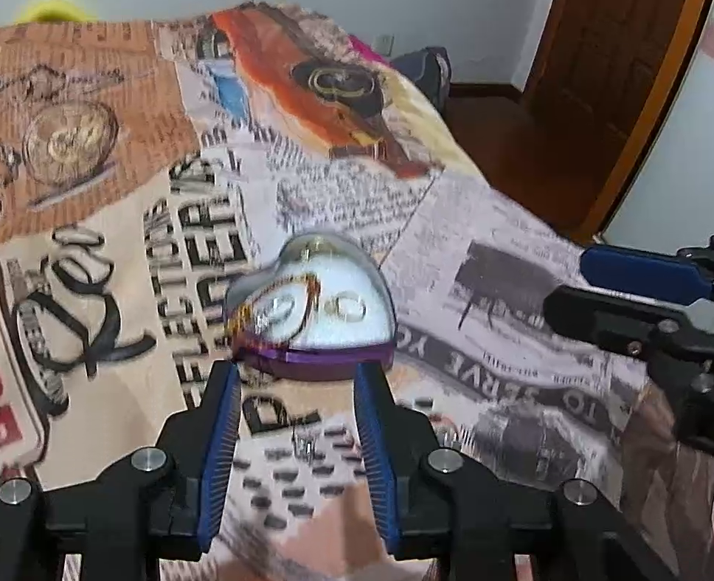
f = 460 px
Operator: What's the depth of the spot at (504, 167) in this frame? (in m) No need to be exact.
Robot: 1.7 m
Operator: Estimate the camera's range to the spot at (527, 9). (in m) No need to be exact.
Robot: 1.8 m
Operator: Please give distance of the spot at (519, 190) from the spot at (516, 94). (in m) No need to be exact.
Robot: 0.8 m
Operator: Which of these two is further from the camera: the spot at (519, 190), the spot at (516, 94)?
Robot: the spot at (516, 94)
Operator: distance camera the spot at (611, 355)
(in m) No need to be exact.
Robot: 0.3 m
